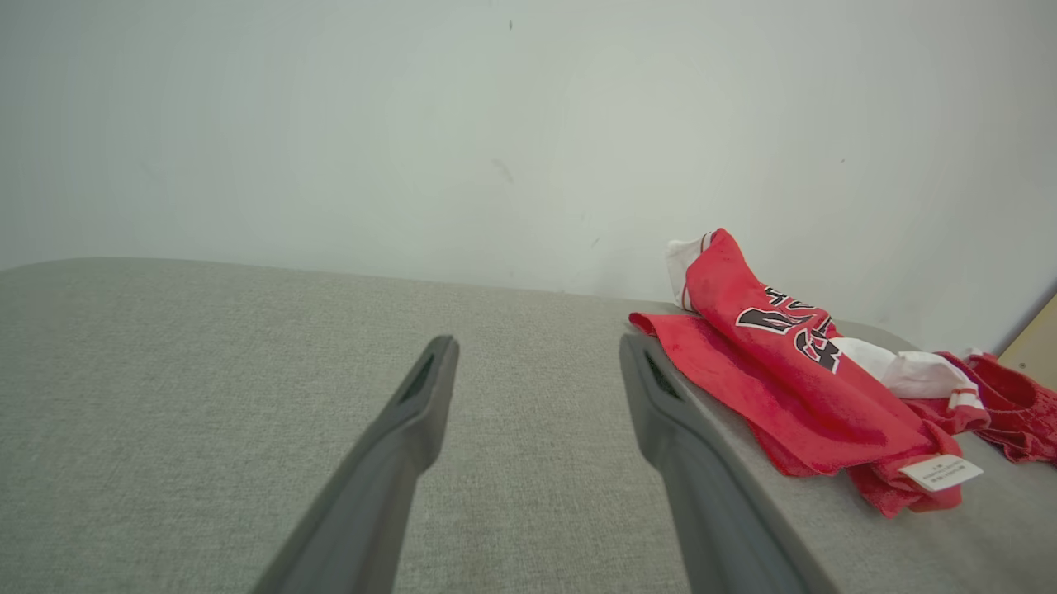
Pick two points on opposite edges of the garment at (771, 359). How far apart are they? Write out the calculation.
Actual span ≈ 26.0 cm
Edges: (686, 274), (922, 510)
Apparent span = √((922 − 686)² + (510 − 274)²) = 334 px
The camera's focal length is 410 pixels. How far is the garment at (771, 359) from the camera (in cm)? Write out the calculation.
Depth = focal length × actual span / apparent span = 410 × 26.0 / 334 = 31.9 cm
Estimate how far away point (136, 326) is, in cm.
24.9
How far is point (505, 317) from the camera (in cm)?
34.8
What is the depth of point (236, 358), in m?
0.24
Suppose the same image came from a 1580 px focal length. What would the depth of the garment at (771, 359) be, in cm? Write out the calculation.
Depth = focal length × actual span / apparent span = 1580 × 26.0 / 334 = 123.0 cm
